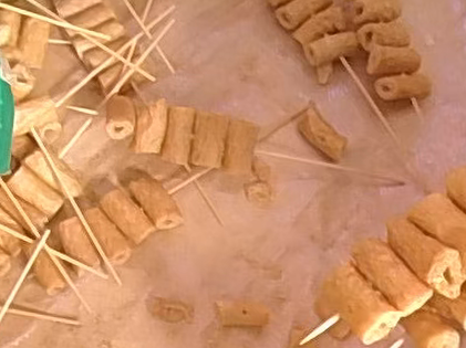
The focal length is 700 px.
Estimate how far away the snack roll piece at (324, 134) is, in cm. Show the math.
Opposite edges: (300, 114), (342, 158)
Physical span: about 4.3 cm
Span in pixels = sqrt((342 - 300)^2 + (158 - 114)^2) = 61 px
Depth = focal length * physical span / span in pixels = 700 * 4.3 / 61 = 49.3 cm
